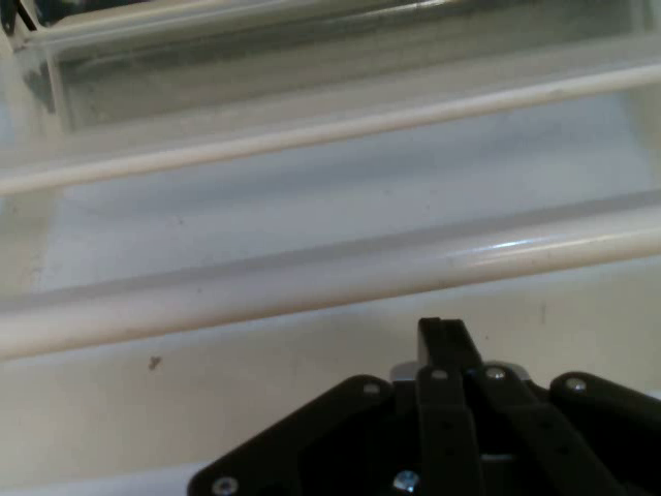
* **depth of point column 74, row 249:** 359 millimeters.
* **point column 511, row 205 depth (from camera):** 337 millimeters.
* **lens-to-point column 164, row 17 distance:** 381 millimeters.
* **closer to camera (point column 190, row 382 vs point column 139, row 315):** Point column 139, row 315.
* **point column 235, row 168 distance from lens:** 381 millimeters.
* **spatial distance point column 447, row 16 to point column 235, row 168:** 169 millimeters.
* **sensor-to-point column 447, row 16 distance:** 406 millimeters.
